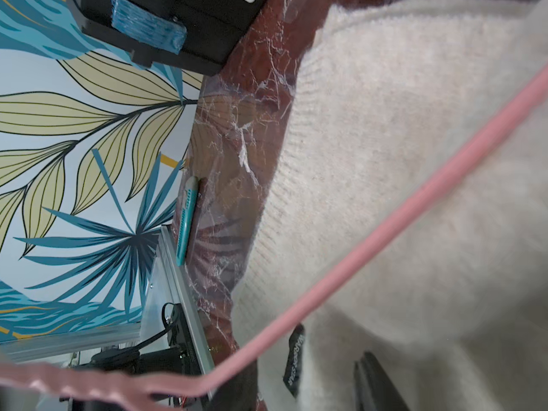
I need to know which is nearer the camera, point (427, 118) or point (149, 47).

Point (427, 118)

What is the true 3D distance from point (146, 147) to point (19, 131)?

18.2 cm

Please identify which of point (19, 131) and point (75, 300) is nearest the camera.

Point (19, 131)

